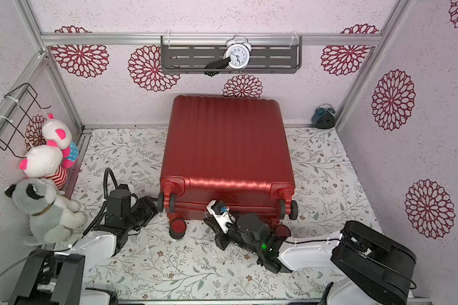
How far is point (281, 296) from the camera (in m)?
0.797
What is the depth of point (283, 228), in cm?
88.4
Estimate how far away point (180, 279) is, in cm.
82.8
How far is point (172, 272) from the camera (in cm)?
83.8
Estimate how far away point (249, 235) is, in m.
0.673
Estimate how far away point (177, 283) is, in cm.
82.2
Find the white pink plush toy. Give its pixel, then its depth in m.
(57, 134), 0.935 m
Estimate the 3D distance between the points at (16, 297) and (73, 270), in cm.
9.2
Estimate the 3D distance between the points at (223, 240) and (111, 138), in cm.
69.4
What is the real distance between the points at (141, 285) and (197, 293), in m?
0.167
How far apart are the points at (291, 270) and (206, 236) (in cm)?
33.2
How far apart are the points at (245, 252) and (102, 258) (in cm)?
47.2
